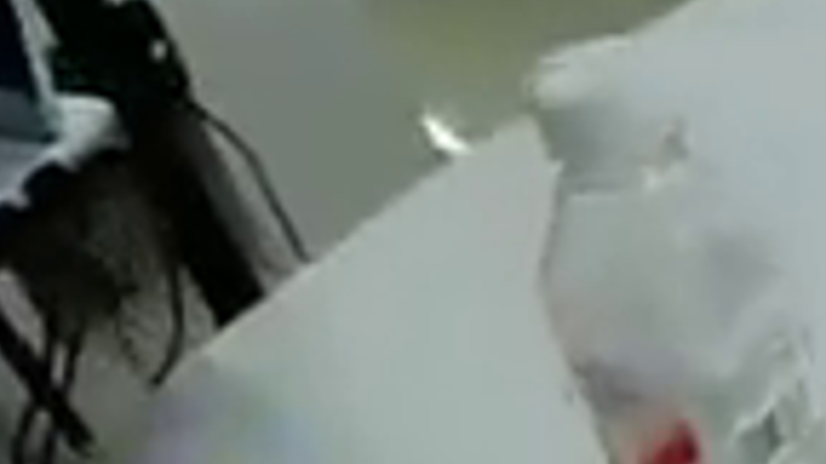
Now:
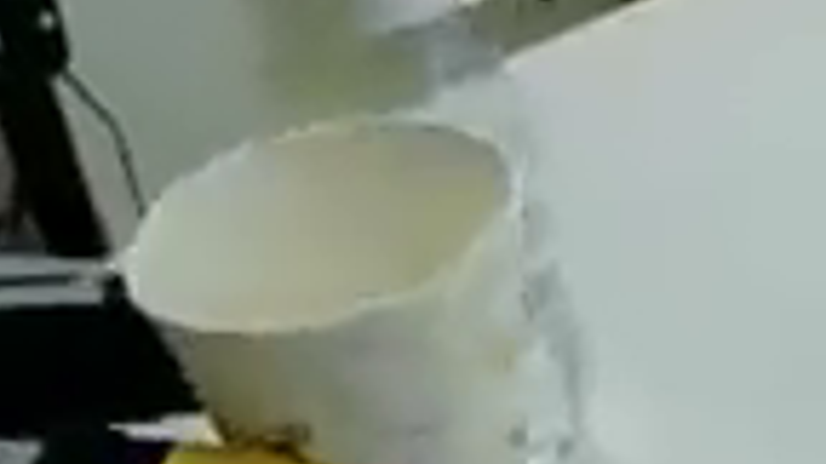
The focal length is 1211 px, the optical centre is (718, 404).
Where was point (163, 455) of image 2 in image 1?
moved
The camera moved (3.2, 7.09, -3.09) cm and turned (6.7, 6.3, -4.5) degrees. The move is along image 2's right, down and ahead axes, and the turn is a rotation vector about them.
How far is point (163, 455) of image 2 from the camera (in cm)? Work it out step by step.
In image 1: it moved, so can't triangulate
Depth ~ 18.5 cm
